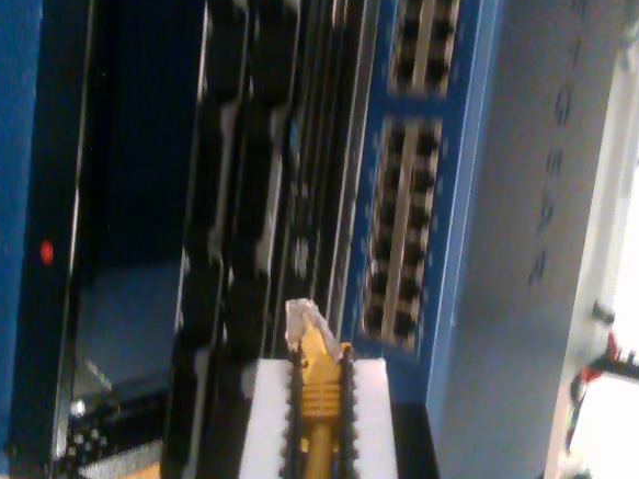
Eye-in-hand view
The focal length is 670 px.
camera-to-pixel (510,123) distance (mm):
289
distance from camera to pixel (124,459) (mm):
456
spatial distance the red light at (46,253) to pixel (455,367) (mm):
246
